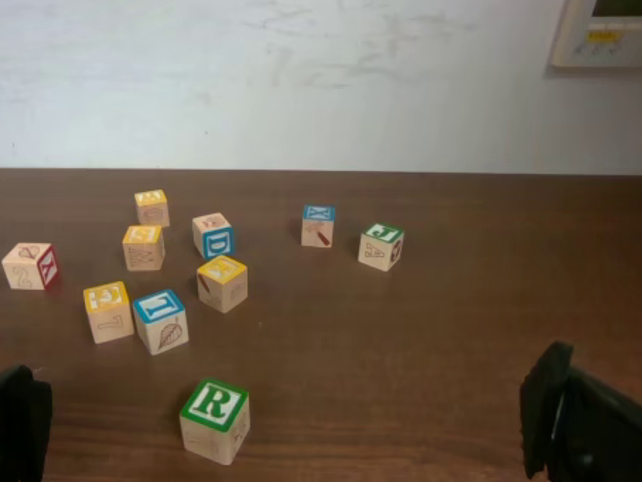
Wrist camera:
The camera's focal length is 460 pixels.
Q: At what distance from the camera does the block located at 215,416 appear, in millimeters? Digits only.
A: 252
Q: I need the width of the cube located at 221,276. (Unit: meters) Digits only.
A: 0.039
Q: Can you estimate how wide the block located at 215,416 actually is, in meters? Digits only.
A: 0.039
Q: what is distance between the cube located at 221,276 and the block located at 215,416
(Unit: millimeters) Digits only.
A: 130
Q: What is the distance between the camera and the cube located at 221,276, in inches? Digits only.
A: 14.3
